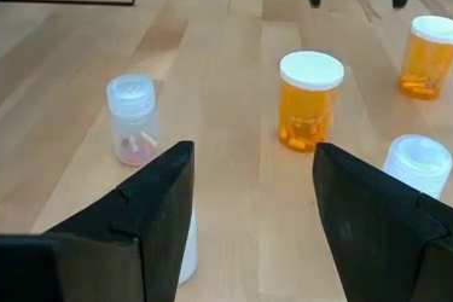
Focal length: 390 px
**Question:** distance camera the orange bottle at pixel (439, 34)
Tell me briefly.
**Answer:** 333mm from the camera.

